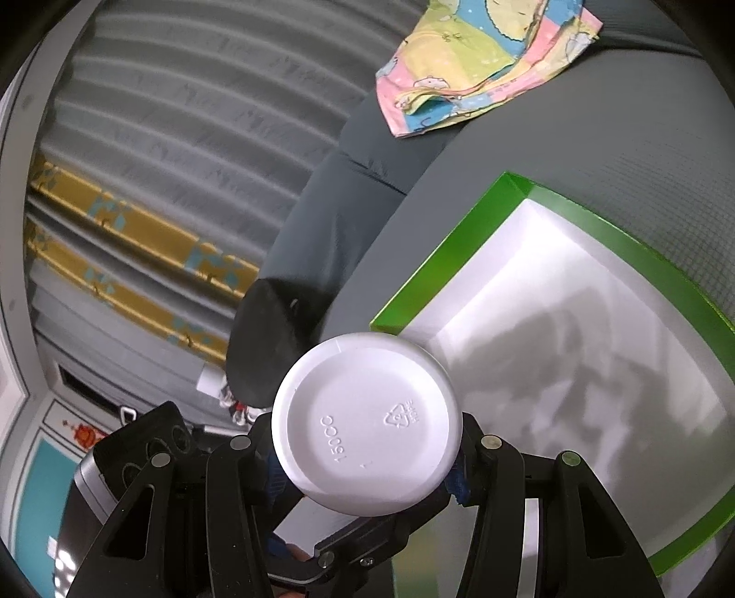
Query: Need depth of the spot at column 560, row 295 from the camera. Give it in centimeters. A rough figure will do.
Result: 19 centimeters
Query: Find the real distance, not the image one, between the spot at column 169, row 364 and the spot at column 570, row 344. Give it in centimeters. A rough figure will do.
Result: 186 centimeters
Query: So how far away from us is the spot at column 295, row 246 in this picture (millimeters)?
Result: 718 millimeters
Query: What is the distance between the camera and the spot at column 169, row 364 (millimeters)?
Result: 1419 millimeters
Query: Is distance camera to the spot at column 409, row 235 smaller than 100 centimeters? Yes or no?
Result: Yes
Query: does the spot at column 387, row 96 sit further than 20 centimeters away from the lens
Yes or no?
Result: Yes
